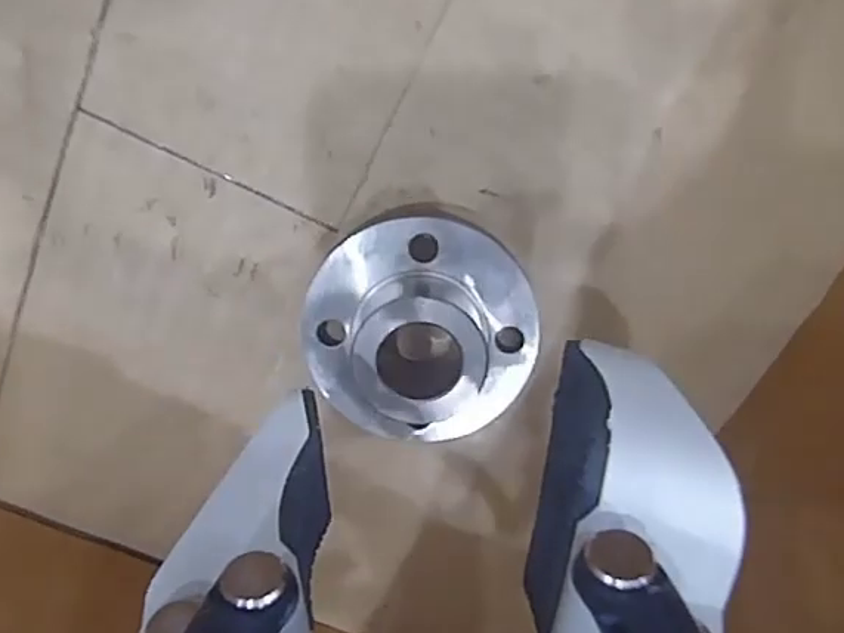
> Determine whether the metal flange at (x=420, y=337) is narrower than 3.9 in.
yes
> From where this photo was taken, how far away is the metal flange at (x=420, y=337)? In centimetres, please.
around 16.1 cm
